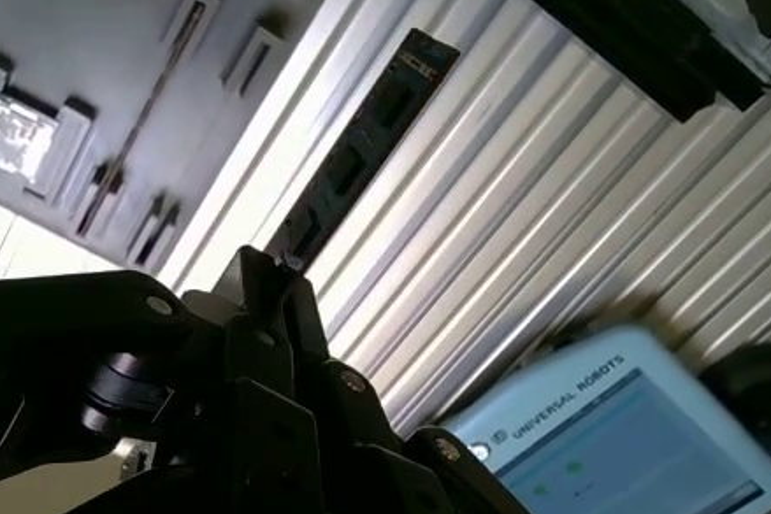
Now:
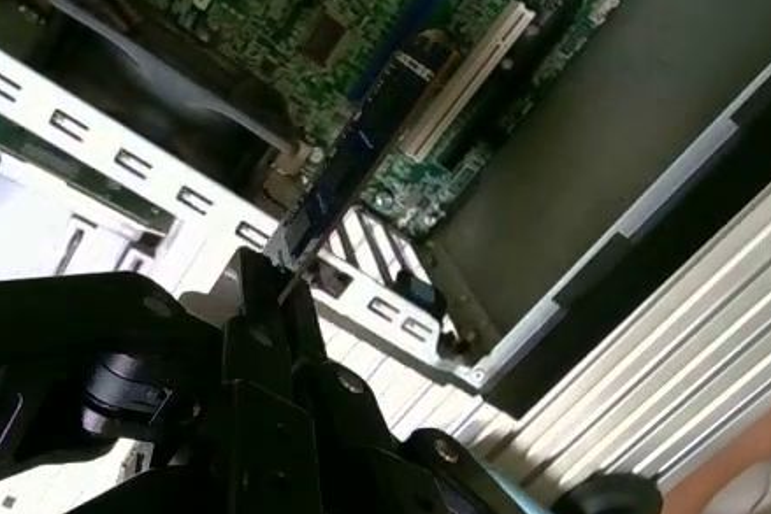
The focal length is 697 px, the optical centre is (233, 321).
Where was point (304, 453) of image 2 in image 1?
on the gripper
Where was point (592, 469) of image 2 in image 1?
[742, 337]
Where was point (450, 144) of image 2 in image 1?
out of view
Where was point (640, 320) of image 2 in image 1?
out of view
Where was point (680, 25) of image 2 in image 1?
out of view
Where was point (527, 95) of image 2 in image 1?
out of view
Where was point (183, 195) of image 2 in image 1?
out of view
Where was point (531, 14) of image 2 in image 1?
out of view
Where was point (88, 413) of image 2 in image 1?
on the gripper
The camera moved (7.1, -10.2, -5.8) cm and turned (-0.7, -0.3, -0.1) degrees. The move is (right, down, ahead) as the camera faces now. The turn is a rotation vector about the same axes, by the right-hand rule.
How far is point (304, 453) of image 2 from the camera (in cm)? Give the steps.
Match in image 1: it moves with the camera, so can't triangulate
Estimated depth ≈ 8.8 cm
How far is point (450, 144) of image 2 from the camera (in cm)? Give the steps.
Match in image 1: out of view, so can't triangulate
Estimated depth ≈ 36.9 cm
